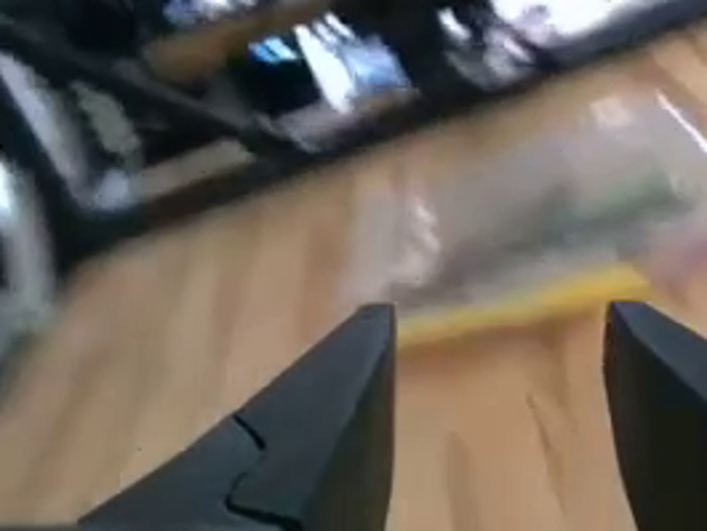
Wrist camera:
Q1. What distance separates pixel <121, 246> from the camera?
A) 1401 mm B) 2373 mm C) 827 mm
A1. C) 827 mm

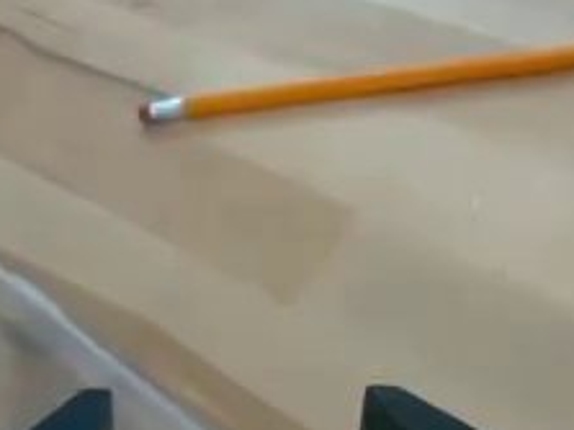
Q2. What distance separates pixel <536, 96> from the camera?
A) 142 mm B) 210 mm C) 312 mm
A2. C) 312 mm

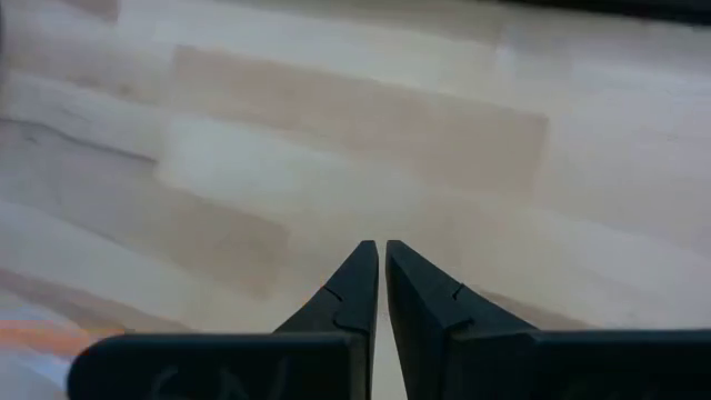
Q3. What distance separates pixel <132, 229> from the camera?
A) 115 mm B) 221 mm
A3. B) 221 mm

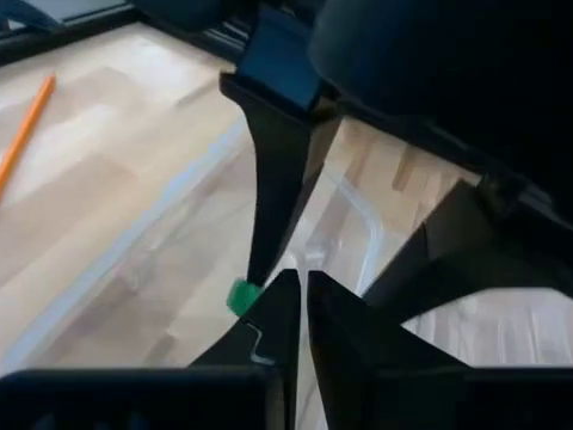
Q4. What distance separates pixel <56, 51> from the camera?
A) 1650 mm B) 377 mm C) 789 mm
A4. B) 377 mm

